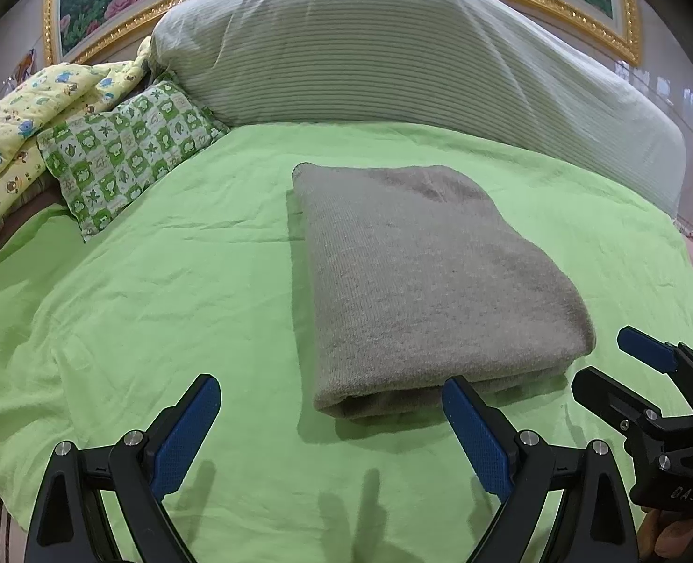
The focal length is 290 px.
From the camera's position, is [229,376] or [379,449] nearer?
[379,449]

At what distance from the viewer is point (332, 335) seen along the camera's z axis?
0.16m

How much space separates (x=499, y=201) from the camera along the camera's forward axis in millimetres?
376

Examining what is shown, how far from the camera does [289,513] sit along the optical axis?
5.06 inches

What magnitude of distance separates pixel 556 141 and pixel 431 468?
623 millimetres

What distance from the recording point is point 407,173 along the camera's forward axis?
0.33m

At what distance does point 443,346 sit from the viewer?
15.3 centimetres

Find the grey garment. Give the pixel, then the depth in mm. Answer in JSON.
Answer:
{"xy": [431, 281], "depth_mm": 182}

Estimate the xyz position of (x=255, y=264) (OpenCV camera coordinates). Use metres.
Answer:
(-0.091, -0.018, 0.281)

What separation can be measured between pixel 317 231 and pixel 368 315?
0.302ft

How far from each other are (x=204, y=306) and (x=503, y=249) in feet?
0.87

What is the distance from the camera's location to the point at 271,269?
0.902 feet

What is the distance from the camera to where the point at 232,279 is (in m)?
0.27

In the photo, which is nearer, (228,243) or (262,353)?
(262,353)

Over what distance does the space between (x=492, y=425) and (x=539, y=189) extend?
1.632 ft

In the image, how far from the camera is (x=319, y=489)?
14.1cm

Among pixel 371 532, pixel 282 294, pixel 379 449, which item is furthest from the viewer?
pixel 282 294

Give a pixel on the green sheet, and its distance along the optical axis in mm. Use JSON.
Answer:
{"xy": [150, 310], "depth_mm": 233}

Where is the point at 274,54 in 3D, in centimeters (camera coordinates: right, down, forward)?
(-12.0, -40.6, 38.4)
